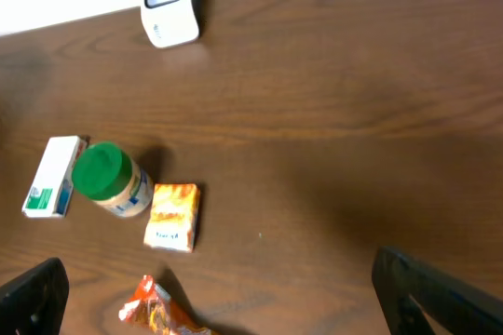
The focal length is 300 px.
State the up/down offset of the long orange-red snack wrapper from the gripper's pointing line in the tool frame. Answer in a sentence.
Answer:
In the wrist view, the vertical jog that puts the tool tip in line with the long orange-red snack wrapper is 182 mm down.
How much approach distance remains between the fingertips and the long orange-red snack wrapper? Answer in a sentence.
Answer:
In the gripper's forward direction, the gap from the tips to the long orange-red snack wrapper measures 138 mm.
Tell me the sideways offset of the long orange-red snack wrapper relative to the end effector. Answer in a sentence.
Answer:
The lateral move that lines the hand up with the long orange-red snack wrapper is 62 mm left.
